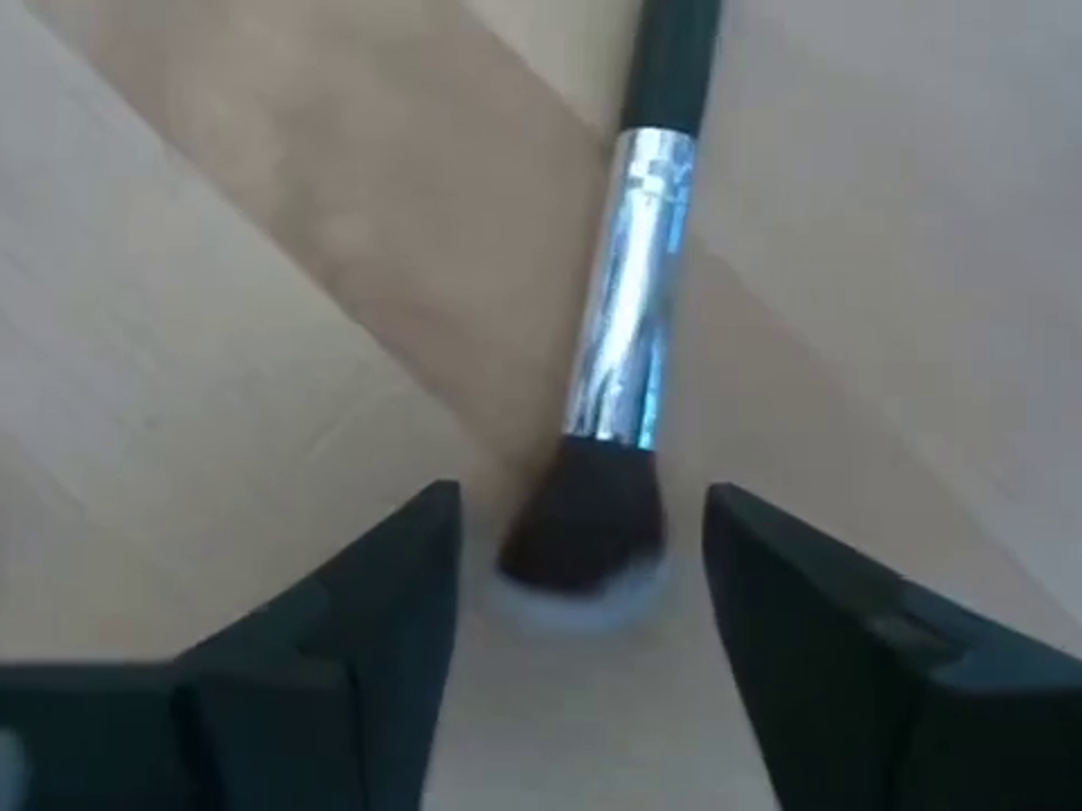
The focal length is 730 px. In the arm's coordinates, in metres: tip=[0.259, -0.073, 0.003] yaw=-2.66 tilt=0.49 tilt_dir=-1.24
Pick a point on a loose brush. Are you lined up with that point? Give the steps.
Loose brush: at (623, 339)
Spot straight below the gripper: (589, 531)
Error right in the picture ≈ 0.005 m
Error up in the picture ≈ 0.028 m
Picture right, in the arm's axes = (cos(yaw), sin(yaw)) = (cos(-2.66), sin(-2.66)) = (-0.886, -0.463)
Picture up, in the arm's axes = (-sin(yaw), cos(yaw)) = (0.463, -0.886)
Move = error right × picture right + error up × picture up = 0.005 × (-0.886, -0.463) + 0.028 × (0.463, -0.886) = (0.009, -0.027) m
New position = tip + move = (0.259, -0.073) + (0.009, -0.027) = (0.268, -0.100) m
Length of the move = √(0.009² + (-0.027)²) = 0.028 m
Lined up (within 0.02 m)? 0.028 ≥ 0.02, so no
